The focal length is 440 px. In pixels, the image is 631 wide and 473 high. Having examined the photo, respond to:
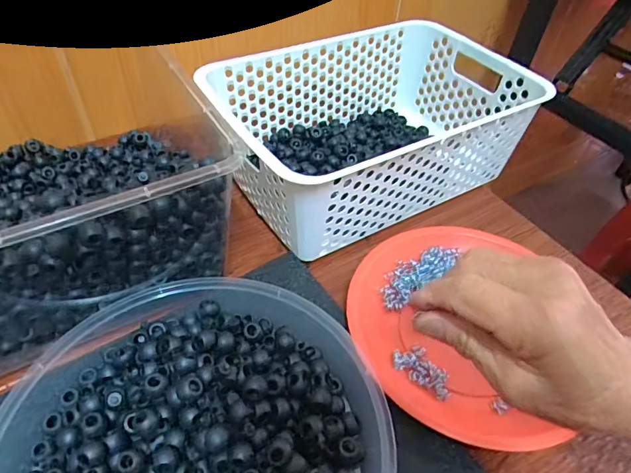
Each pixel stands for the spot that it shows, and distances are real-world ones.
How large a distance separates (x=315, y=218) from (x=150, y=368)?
16.5cm

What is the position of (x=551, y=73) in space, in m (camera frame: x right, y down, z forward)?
(0.371, -0.256, 0.698)

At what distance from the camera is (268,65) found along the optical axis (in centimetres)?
46.3

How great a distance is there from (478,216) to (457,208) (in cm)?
2.3

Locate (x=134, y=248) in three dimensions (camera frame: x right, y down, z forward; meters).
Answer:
(-0.124, 0.008, 0.303)

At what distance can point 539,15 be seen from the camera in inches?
26.88

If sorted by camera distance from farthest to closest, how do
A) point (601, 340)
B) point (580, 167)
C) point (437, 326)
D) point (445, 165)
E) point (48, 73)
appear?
point (580, 167) > point (48, 73) > point (445, 165) > point (437, 326) > point (601, 340)

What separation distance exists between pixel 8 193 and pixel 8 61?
132 millimetres

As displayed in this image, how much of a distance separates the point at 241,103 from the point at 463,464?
15.17 inches

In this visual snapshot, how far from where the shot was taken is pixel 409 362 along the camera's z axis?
34.1 cm

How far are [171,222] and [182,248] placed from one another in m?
0.029

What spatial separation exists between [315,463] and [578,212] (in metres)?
1.438

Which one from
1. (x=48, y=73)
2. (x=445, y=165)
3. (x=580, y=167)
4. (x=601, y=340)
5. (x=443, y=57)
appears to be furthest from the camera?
(x=580, y=167)

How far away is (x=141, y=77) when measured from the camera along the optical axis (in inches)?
20.33

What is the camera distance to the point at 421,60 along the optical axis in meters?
0.549

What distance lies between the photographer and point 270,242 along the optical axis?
1.421 feet

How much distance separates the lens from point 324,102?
52.9cm

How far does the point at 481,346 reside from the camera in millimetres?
227

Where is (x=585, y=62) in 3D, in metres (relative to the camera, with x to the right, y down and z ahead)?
(0.401, -0.259, 0.661)

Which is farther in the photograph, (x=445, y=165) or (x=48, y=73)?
(x=48, y=73)

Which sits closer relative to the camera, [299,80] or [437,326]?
[437,326]

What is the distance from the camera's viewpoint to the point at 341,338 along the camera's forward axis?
0.317 metres

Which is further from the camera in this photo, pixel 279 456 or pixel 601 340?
pixel 279 456
